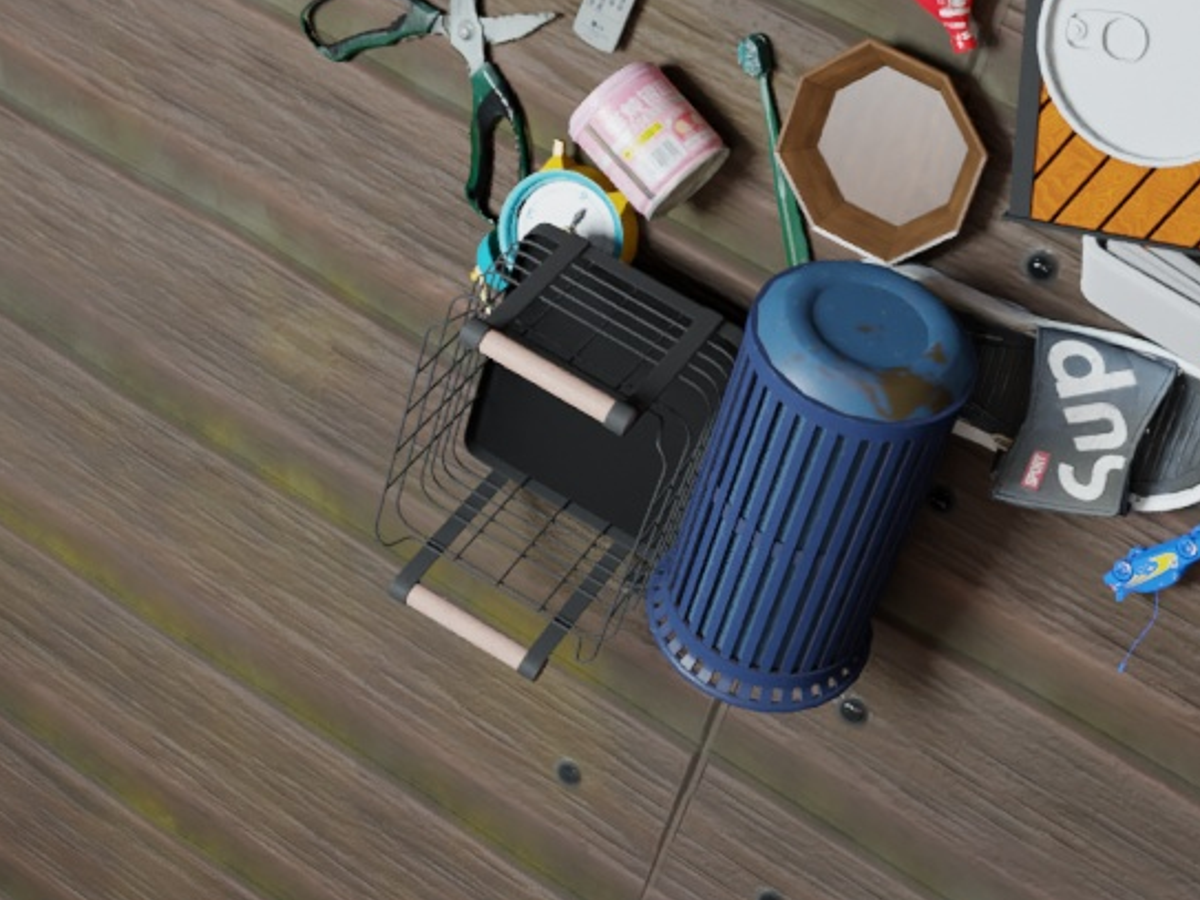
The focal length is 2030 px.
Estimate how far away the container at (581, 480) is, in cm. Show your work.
Opposite edges: (647, 272), (454, 634)
Real span: about 24.8 cm
Span in the image = sqrt((647 - 454)^2 + (634 - 272)^2) = 410 px
Distance = focal length * real span / span in the image = 2030 * 24.8 / 410 = 122.8 cm
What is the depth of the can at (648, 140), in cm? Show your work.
Opposite edges: (599, 83), (696, 191)
Real span: about 8.8 cm
Span in the image = sqrt((696 - 599)^2 + (191 - 83)^2) = 145 px
Distance = focal length * real span / span in the image = 2030 * 8.8 / 145 = 123.2 cm
